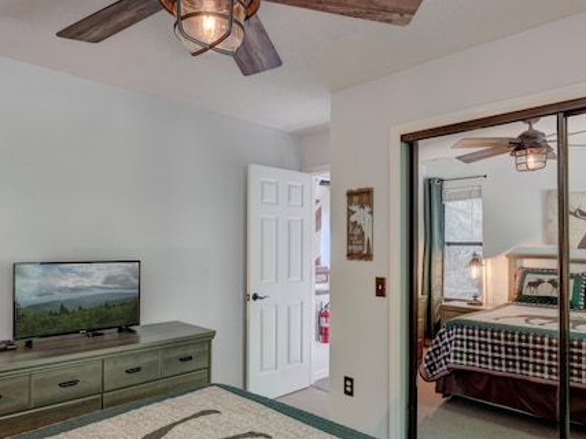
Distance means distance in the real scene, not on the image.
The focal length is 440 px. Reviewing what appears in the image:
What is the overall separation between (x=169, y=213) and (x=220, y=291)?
782mm

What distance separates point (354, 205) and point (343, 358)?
1065mm

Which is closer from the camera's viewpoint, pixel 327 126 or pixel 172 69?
pixel 172 69

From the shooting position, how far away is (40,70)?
9.04 ft

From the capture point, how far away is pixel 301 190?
13.7 feet

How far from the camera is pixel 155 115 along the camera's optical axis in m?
3.31

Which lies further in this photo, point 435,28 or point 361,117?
point 361,117

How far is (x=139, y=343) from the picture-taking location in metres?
2.64

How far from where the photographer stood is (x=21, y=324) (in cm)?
249

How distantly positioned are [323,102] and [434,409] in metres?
2.26

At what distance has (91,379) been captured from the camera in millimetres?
2424

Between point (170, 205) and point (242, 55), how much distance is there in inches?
72.4

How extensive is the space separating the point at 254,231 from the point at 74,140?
1.53m

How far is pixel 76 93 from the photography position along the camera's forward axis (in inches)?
115

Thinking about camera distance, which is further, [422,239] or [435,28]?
[422,239]

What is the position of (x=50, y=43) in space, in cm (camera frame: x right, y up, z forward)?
(-134, 96, 244)

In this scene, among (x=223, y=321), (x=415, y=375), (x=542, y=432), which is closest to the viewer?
(x=542, y=432)

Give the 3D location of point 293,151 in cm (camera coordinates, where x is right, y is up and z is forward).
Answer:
(0, 65, 433)

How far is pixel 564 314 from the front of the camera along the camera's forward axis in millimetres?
2179

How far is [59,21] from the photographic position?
2203 millimetres

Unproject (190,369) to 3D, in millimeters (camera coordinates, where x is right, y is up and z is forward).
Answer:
(-690, -1007, 2876)

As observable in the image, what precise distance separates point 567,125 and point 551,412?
1407 mm

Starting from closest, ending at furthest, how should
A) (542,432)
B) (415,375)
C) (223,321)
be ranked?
(542,432) < (415,375) < (223,321)
